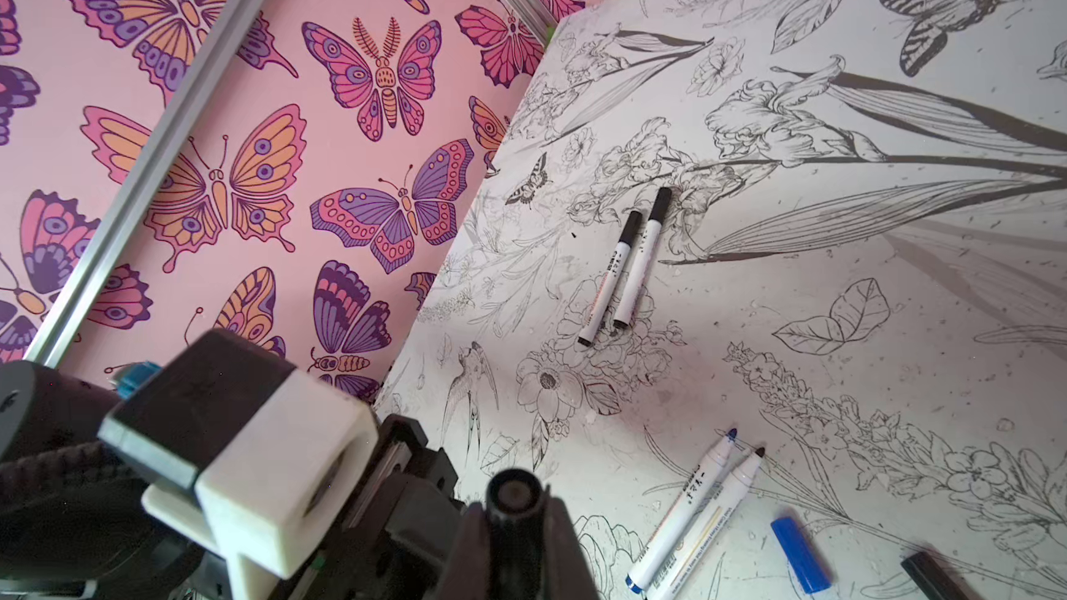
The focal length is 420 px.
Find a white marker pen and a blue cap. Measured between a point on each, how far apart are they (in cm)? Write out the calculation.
White marker pen: pixel (615, 269), depth ≈ 40.7 cm
Blue cap: pixel (799, 554), depth ≈ 23.3 cm
Difference across the image ≈ 16.9 cm
Depth difference = 40.7 - 23.3 = 17.4 cm
Straight-line distance = √(difference across the image² + depth difference²) = √(16.9² + 17.4²) = 24.3 cm
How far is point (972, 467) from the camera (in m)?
0.208
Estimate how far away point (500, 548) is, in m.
0.084
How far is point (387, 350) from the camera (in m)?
0.751
